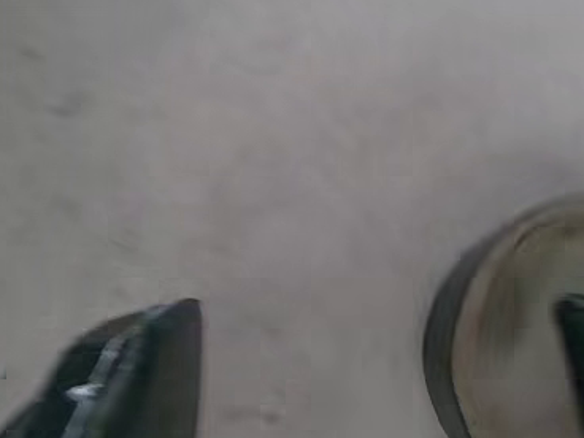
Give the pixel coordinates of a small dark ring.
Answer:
[513,364]

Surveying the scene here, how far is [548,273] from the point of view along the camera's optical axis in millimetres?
120

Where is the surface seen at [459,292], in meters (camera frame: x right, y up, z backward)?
(0.030, -0.014, -0.112)

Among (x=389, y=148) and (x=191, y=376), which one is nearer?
(x=191, y=376)

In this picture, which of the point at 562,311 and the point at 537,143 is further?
the point at 537,143

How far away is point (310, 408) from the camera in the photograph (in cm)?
11.7

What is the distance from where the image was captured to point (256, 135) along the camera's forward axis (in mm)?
125

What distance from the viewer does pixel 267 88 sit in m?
0.13

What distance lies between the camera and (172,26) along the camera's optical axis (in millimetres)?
126

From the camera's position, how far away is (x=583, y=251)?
0.12 metres

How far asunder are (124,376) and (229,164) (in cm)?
6.1

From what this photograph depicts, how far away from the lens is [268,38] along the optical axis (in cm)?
12.8

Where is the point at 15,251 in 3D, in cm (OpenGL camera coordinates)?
(-5.1, -0.6, -11.6)

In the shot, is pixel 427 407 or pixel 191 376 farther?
pixel 427 407

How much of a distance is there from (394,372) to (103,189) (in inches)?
2.58

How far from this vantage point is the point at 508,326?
0.12 m

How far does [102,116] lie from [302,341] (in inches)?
2.27

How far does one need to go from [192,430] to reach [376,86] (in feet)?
0.25
